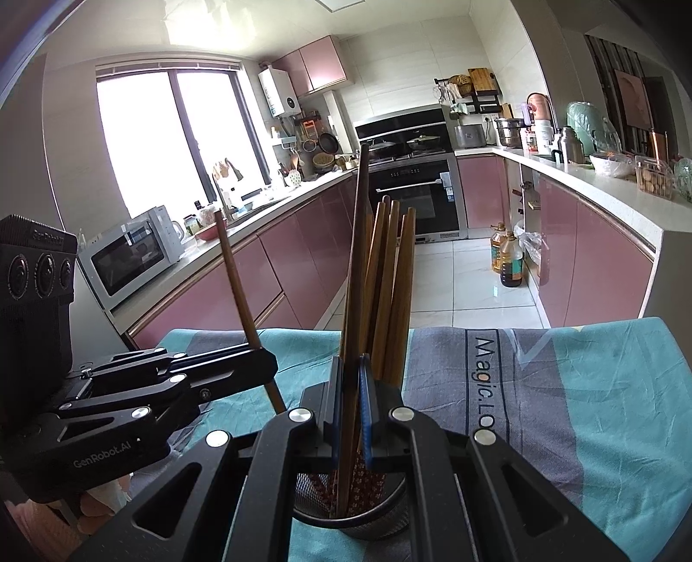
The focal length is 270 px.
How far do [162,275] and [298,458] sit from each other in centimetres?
99.3

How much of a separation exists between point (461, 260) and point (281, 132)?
1887 mm

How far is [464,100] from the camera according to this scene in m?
1.748

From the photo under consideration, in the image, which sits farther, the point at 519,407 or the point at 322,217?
the point at 322,217

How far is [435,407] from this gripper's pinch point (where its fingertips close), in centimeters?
13.1

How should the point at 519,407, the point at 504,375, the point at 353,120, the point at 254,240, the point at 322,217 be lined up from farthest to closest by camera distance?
the point at 353,120, the point at 322,217, the point at 254,240, the point at 504,375, the point at 519,407

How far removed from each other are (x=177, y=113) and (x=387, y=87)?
1884 millimetres

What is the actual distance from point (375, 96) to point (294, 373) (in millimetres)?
2718

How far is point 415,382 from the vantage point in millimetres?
246

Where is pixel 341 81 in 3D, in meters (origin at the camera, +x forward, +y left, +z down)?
(1.839, 0.050, -2.011)

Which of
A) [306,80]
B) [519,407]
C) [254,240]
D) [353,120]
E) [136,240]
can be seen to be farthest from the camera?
[353,120]

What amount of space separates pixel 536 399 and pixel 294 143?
256.8 cm

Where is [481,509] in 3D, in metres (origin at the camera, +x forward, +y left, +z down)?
(0.046, -0.034, 0.054)

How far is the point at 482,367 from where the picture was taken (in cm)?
23.2

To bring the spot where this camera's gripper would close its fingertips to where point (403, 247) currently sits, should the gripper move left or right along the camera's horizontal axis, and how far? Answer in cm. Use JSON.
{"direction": "right", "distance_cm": 3.0}

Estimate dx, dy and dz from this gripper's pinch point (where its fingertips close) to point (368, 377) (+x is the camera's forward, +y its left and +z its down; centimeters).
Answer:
(-2.8, -0.7, -0.6)

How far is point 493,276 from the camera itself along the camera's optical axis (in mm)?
1566

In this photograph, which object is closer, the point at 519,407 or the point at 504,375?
the point at 519,407

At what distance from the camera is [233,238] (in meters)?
0.976

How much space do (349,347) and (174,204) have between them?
171.5 cm

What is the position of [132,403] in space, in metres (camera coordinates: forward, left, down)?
(0.075, 0.087, 0.042)

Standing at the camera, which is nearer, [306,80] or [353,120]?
[306,80]

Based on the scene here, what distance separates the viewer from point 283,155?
206.3cm

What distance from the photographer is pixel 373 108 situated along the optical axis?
2.125m

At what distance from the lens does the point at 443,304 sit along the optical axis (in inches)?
59.14

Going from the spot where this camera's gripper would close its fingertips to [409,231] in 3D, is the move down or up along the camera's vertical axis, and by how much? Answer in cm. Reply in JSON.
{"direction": "up", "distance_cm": 7.5}

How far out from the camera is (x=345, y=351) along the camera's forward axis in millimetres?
118
